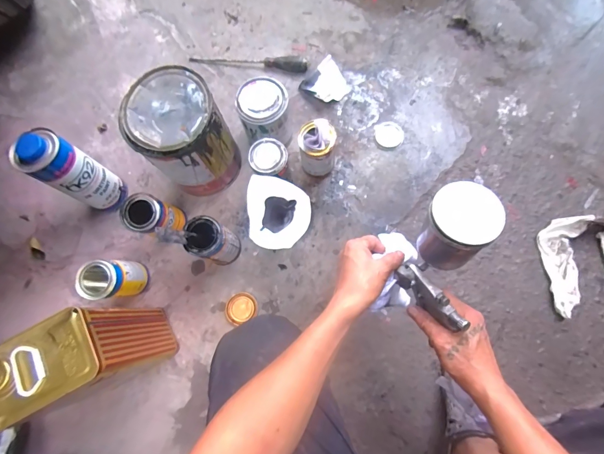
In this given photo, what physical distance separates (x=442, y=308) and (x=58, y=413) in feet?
2.421

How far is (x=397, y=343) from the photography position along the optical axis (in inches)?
25.91

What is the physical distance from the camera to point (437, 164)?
720 mm

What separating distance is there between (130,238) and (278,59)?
53.0 cm

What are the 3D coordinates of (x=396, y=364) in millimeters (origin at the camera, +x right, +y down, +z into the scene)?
(188, 274, 653)

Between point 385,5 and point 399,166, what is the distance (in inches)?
17.68

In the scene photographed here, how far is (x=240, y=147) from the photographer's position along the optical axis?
2.470ft

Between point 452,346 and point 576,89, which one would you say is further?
point 576,89

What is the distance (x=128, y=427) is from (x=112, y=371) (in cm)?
25.3

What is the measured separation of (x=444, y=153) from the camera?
0.724m

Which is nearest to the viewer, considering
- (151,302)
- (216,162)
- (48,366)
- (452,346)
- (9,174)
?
(452,346)

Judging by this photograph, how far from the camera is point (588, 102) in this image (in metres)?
0.753

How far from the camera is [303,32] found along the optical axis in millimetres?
825

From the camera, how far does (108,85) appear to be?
2.571 ft

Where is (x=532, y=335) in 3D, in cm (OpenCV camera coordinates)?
(46.2, 21.7, 65.2)

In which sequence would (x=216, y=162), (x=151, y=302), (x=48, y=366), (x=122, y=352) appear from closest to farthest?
(x=48, y=366) < (x=122, y=352) < (x=216, y=162) < (x=151, y=302)

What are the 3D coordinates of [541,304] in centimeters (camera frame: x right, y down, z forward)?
(48.6, 15.7, 66.0)

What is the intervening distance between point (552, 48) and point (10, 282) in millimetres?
1342

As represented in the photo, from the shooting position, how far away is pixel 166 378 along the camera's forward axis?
2.147 feet

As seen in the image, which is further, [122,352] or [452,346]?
[122,352]

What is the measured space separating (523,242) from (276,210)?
53.0 cm

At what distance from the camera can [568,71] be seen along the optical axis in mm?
771

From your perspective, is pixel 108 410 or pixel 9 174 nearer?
pixel 108 410
